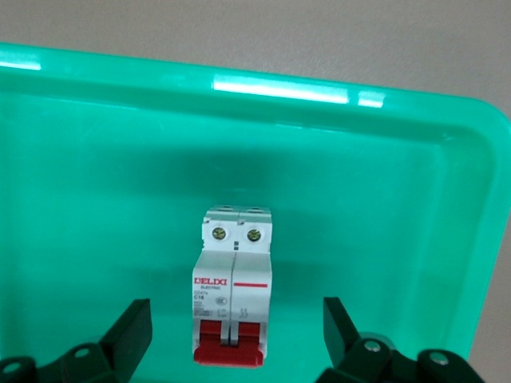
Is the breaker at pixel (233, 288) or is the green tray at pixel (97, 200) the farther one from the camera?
Of the breaker at pixel (233, 288) and the green tray at pixel (97, 200), the more remote from the camera is the green tray.
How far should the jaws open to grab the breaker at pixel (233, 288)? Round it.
The true width of the breaker at pixel (233, 288) is 0.04 metres.
